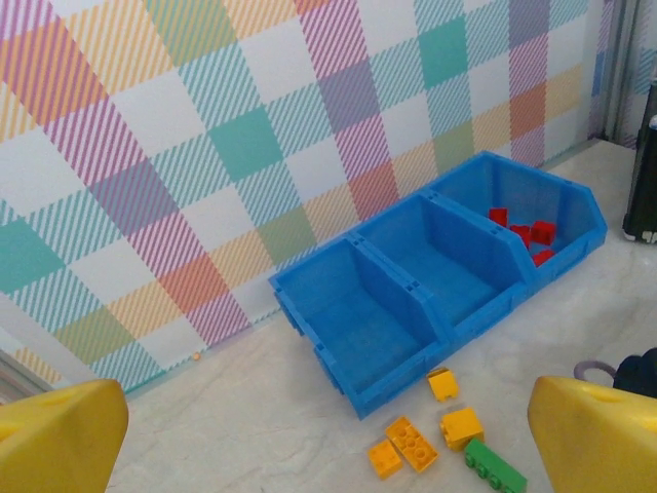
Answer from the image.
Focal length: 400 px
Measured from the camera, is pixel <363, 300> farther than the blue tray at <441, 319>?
yes
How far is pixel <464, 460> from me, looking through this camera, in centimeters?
46.8
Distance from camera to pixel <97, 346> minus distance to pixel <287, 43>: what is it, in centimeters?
10.8
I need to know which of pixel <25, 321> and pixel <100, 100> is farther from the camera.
pixel <25, 321>
